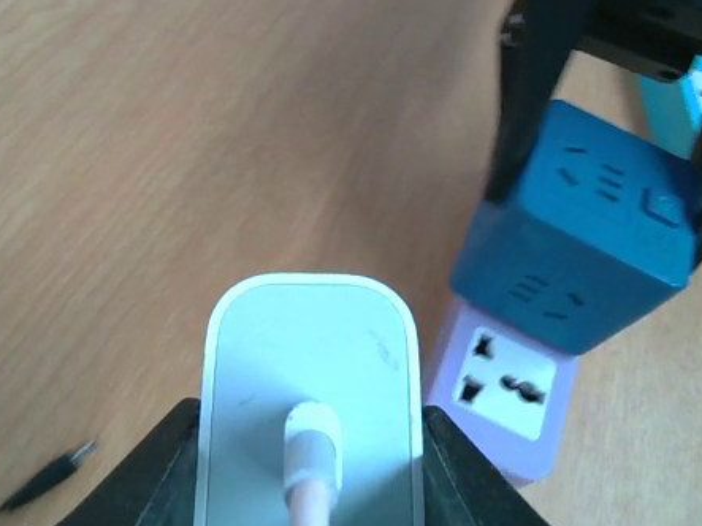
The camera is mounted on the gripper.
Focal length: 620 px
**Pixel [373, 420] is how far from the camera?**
About 7.9 cm from the camera.

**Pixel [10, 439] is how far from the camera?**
About 22.3 cm from the camera.

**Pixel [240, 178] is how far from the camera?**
About 29.4 cm from the camera.

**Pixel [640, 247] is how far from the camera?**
About 20.0 cm from the camera.

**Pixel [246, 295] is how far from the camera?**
About 8.0 cm from the camera.

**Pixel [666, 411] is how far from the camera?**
About 28.0 cm from the camera.

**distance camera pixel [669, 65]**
About 23.1 cm from the camera.

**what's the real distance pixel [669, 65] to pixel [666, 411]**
My estimate is 14.6 cm.

